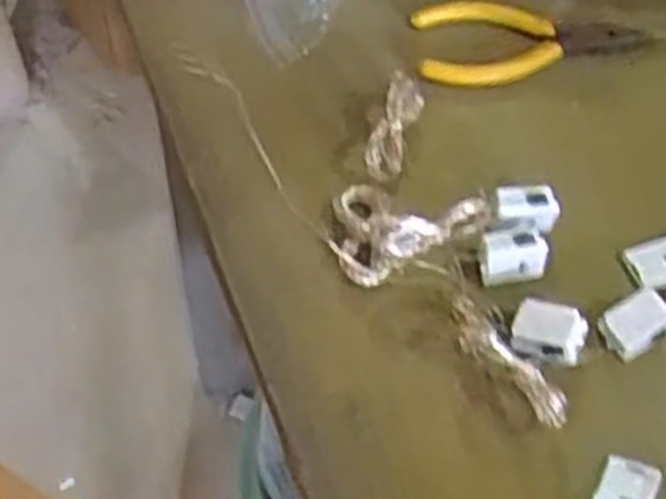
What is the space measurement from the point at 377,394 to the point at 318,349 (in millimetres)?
31

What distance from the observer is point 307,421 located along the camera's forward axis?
0.382 m

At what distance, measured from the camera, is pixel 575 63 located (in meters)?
0.484

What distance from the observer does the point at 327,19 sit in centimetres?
48.7

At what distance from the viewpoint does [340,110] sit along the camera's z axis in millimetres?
466

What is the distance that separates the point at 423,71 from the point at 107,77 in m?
0.971

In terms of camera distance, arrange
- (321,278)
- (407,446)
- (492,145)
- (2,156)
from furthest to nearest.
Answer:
(2,156) → (492,145) → (321,278) → (407,446)

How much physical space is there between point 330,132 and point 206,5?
9.6 centimetres

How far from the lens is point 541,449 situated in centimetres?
37.9

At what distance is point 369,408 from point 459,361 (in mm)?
43

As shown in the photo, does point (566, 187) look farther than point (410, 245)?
Yes

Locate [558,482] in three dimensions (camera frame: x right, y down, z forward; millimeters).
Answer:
(85, 88, 374)

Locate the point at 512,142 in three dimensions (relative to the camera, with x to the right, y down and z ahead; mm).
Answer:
(83, -50, 461)

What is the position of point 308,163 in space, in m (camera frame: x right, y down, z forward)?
(-0.011, -0.038, 0.450)

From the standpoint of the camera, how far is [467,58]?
1.588 ft

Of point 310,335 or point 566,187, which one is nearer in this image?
point 310,335

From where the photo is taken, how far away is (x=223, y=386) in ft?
3.660

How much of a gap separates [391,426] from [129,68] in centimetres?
106.7

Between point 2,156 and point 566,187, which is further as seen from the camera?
point 2,156

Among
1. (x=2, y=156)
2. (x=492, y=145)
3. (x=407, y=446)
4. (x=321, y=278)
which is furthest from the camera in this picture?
(x=2, y=156)

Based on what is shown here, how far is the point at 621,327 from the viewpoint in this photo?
1.301ft

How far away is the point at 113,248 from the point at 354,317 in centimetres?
89.3

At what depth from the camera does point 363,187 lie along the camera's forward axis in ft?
1.430
